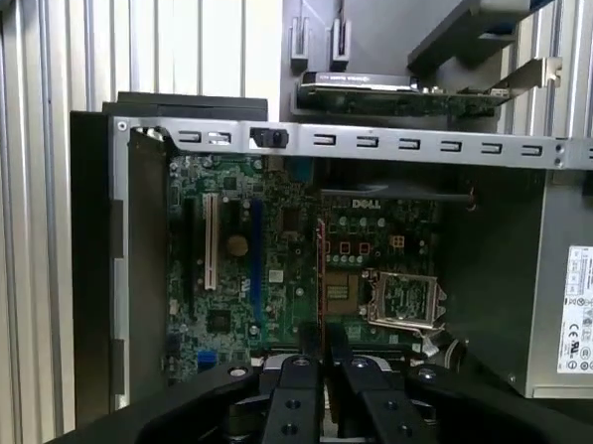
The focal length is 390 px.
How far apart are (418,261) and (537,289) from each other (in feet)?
0.470

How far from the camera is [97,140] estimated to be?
0.199 meters

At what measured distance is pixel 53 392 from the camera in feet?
1.244

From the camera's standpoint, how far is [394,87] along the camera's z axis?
0.957 feet

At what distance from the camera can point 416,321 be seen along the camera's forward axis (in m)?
0.355

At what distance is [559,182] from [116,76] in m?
0.360

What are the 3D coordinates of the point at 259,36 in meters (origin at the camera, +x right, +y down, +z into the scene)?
(-0.034, -0.170, 0.359)

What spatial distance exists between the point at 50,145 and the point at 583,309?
1.437ft

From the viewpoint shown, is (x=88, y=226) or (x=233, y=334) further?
(x=233, y=334)

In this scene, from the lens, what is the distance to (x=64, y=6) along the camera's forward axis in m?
0.350

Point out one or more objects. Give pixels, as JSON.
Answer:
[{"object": "ram", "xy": [320, 284]}]

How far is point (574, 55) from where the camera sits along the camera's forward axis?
1.226 ft

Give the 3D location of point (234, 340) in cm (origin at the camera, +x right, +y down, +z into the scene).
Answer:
(-5.9, 11.2, 37.0)

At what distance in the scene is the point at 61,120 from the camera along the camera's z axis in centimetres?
35.8

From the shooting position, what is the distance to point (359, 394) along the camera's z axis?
3.71 inches

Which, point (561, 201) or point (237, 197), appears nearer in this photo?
point (561, 201)

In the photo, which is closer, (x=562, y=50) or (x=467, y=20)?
(x=467, y=20)

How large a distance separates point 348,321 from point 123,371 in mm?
216
